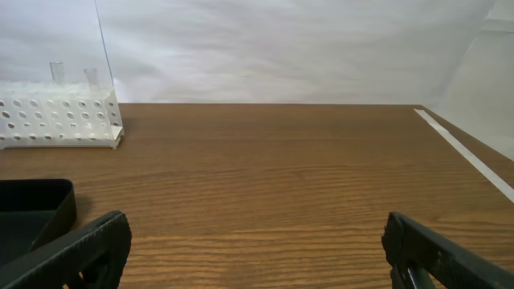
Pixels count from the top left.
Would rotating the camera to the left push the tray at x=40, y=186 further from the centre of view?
no
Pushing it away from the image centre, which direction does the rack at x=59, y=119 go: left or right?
left
